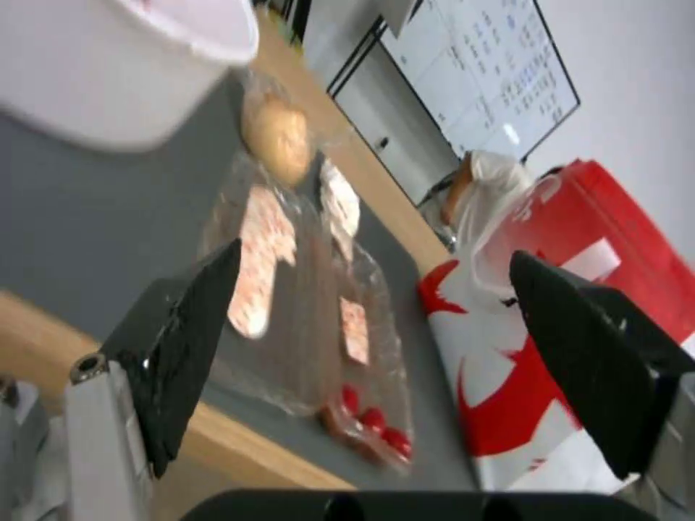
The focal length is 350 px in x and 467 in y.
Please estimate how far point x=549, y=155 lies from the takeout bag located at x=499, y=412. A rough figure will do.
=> 119 inches
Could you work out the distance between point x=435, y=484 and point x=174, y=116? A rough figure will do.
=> 14 inches
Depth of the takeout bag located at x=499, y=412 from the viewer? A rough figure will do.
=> 17 inches
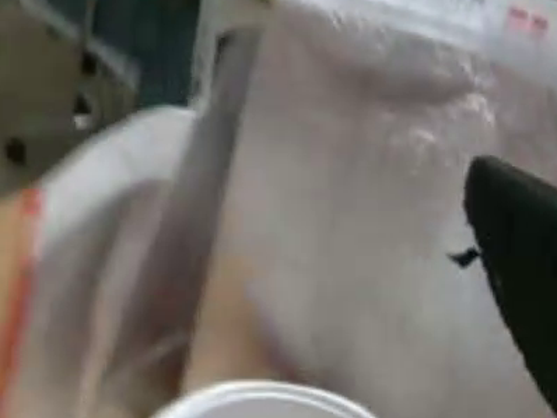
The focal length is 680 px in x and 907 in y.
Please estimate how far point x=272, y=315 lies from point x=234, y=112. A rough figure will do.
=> 4 inches
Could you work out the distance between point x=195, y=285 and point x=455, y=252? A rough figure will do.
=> 6 inches
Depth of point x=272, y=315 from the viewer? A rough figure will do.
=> 17 inches
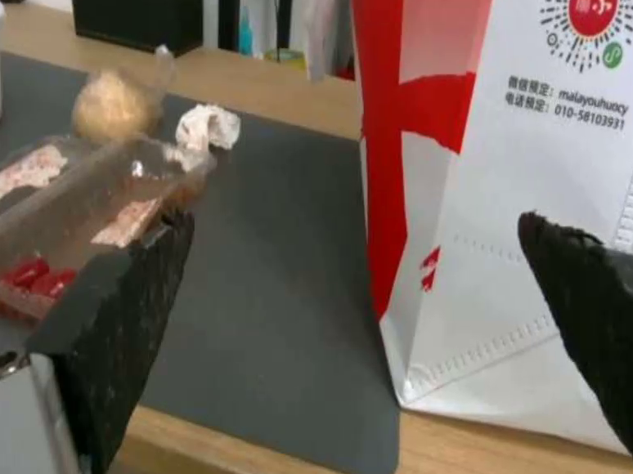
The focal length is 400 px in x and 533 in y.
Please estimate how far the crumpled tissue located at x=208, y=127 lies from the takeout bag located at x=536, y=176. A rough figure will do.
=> 15 inches
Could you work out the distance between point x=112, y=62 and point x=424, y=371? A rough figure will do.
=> 26 inches
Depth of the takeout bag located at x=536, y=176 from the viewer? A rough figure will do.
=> 8 inches
